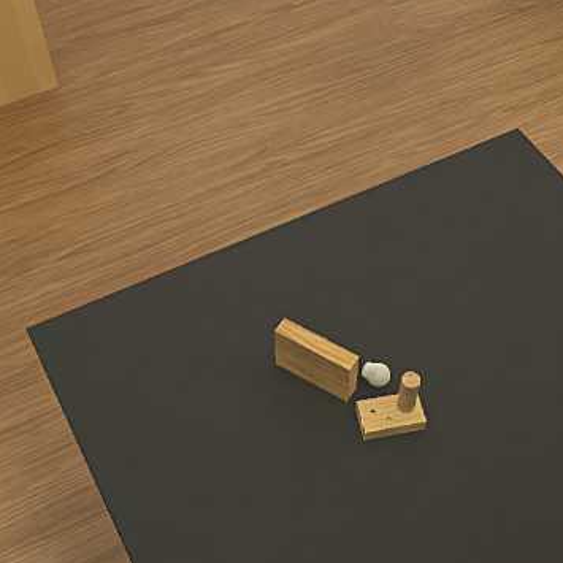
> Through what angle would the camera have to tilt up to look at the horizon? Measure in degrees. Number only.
53
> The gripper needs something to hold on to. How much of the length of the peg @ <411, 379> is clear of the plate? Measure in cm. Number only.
6
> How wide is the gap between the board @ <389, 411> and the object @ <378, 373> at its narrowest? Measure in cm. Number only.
2
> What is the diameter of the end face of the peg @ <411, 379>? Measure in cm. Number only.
2
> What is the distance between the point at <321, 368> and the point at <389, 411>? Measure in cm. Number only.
9
